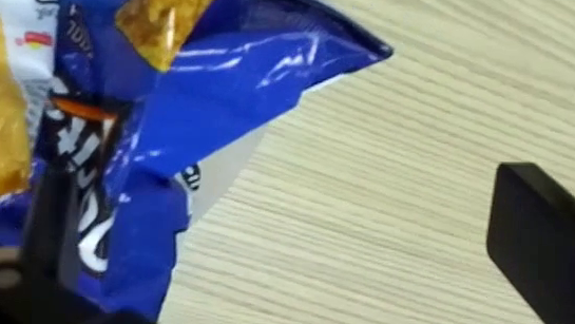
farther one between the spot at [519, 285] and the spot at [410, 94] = spot at [410, 94]
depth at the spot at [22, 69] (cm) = 20.0
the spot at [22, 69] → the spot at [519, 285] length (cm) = 13.0
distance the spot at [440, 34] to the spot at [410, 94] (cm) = 3.2
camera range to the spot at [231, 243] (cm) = 39.4
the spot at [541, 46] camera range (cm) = 41.2
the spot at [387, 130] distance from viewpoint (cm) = 39.9
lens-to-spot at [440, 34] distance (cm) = 38.4
